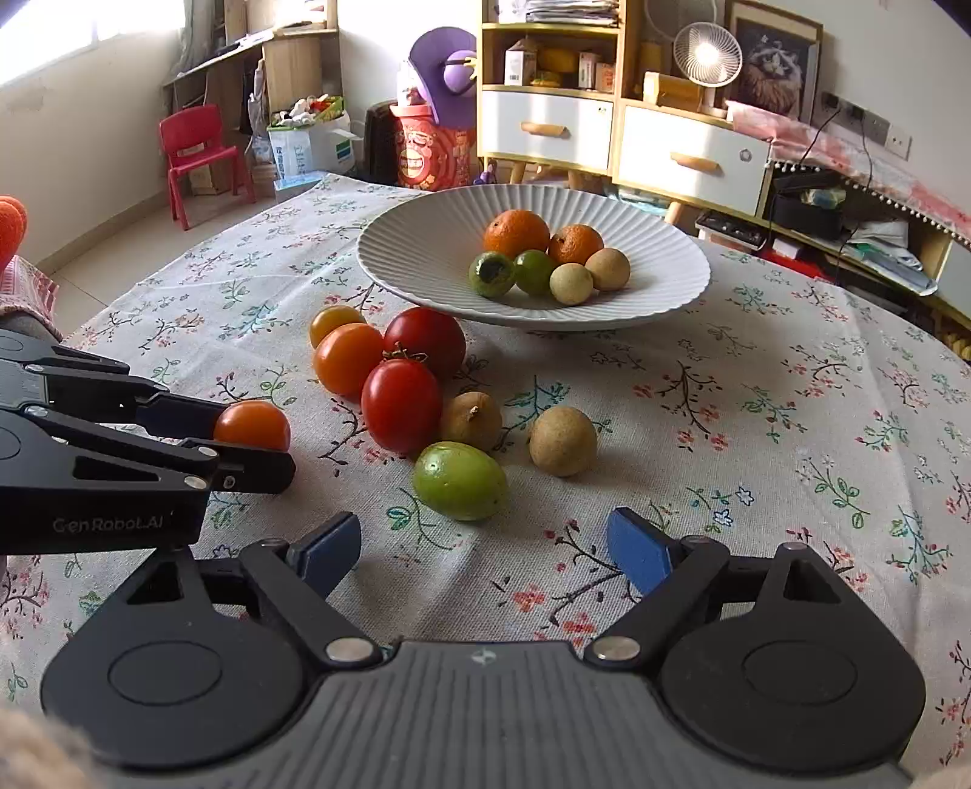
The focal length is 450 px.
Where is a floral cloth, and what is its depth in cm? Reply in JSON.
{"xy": [777, 409], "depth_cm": 20.1}
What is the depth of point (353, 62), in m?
1.329
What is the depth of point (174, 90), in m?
1.460
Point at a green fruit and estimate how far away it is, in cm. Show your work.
Pixel: (453, 477)
Edge pixels: (417, 460), (505, 504)
Apparent span = sqrt((505 - 417)**2 + (504 - 460)**2) = 98 px
Actual span ~ 3.4 cm
Distance from the camera = focal length * actual span / apparent span = 450 * 3.4 / 98 = 15.6 cm
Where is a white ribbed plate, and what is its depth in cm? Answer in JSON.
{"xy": [419, 247], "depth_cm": 27.5}
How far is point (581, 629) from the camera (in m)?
0.130
